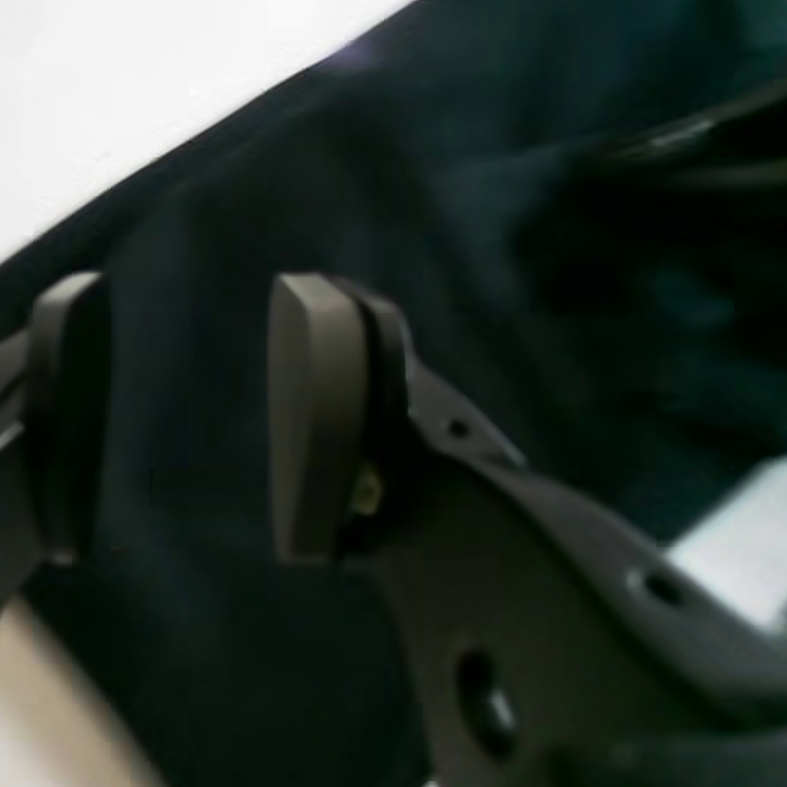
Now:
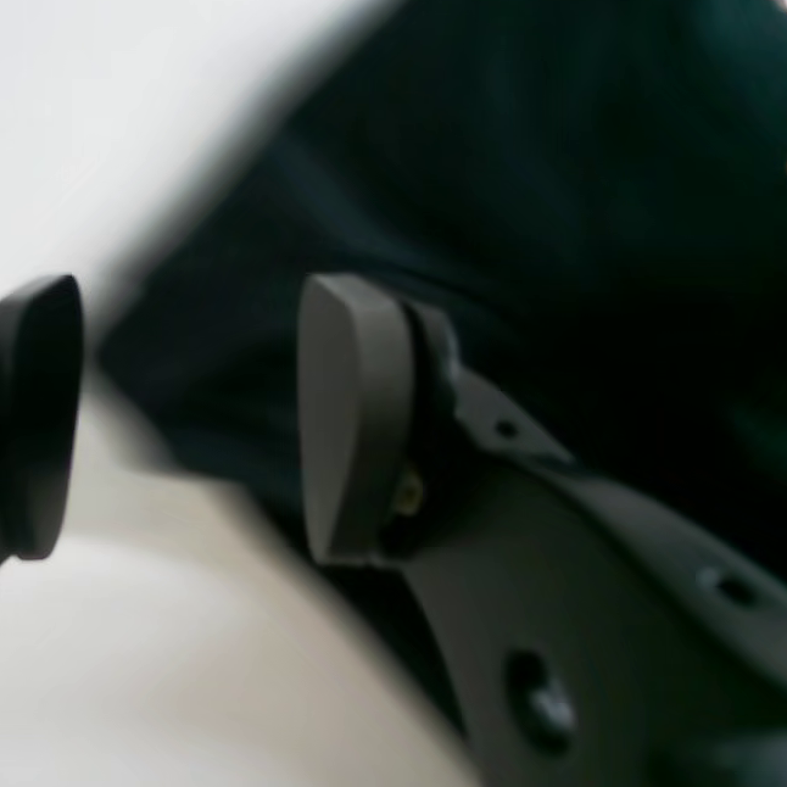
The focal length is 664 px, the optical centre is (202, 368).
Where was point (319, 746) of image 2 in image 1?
out of view
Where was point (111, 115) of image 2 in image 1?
out of view
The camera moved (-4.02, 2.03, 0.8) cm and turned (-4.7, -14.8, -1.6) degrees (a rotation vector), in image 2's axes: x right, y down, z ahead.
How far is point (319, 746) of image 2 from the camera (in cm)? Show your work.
In image 1: out of view, so can't triangulate
Depth by eye: about 20.9 cm
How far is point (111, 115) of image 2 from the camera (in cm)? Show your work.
In image 1: out of view, so can't triangulate
Depth by eye: about 23.6 cm
